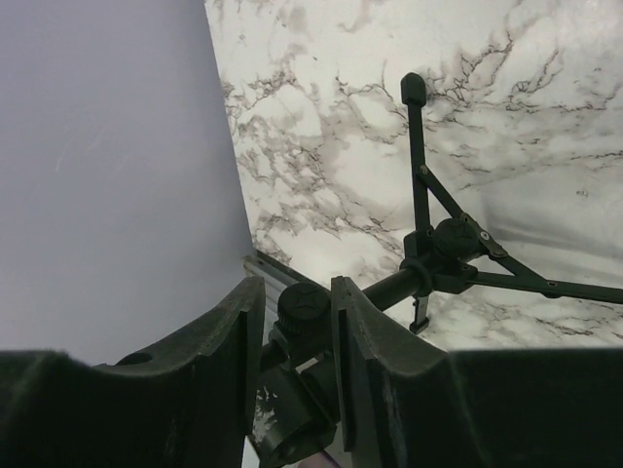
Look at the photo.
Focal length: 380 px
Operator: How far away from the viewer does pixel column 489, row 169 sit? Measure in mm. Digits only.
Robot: 228
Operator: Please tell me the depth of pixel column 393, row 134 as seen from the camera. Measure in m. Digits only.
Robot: 0.28
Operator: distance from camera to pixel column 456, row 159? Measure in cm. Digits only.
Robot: 25
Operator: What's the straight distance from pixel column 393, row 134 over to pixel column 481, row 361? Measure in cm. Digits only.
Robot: 27
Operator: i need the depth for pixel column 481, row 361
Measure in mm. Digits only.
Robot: 33
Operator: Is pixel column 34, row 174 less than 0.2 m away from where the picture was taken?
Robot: Nope.
